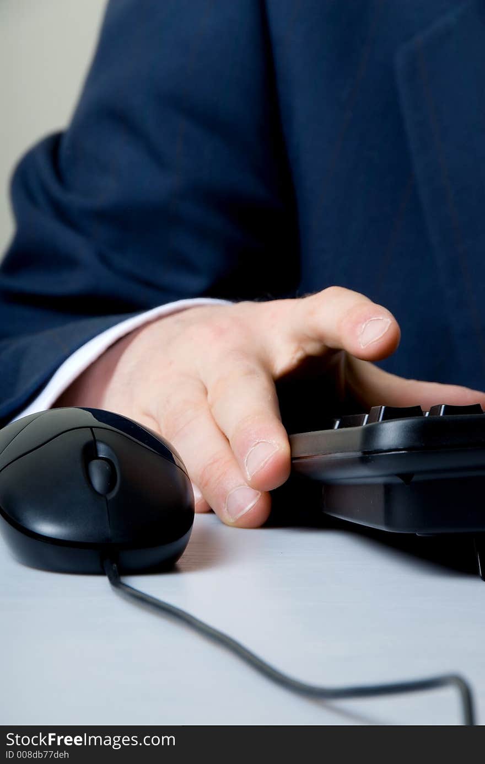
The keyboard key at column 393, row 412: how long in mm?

19

